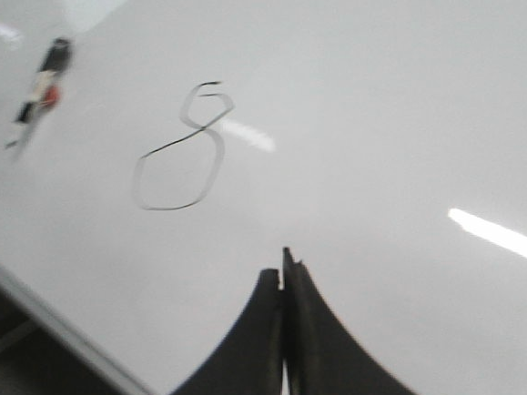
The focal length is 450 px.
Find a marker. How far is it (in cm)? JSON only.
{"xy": [45, 94], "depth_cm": 55.6}
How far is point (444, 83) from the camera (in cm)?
37.5
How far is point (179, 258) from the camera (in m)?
0.447
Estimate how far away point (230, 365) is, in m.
0.072
